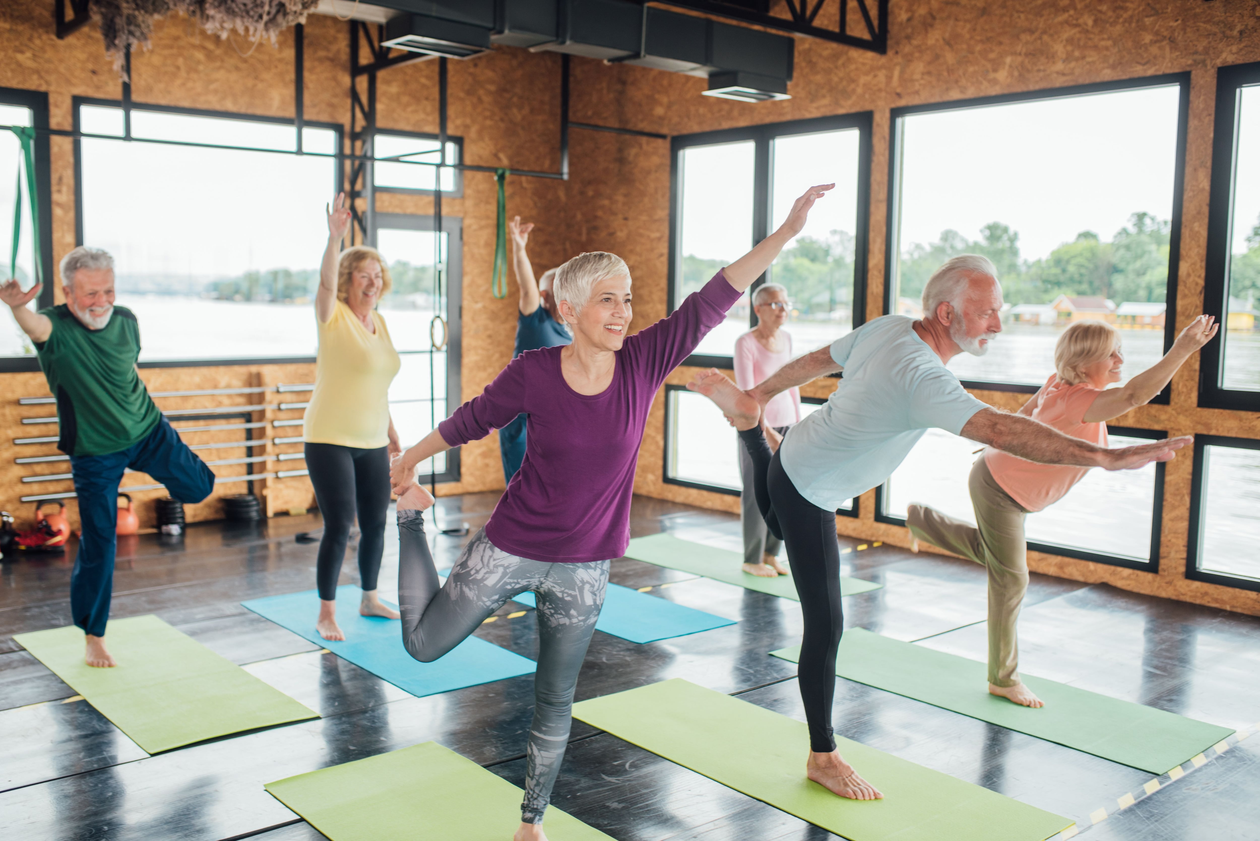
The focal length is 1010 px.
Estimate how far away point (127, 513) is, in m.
5.844
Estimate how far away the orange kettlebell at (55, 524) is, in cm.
552.7
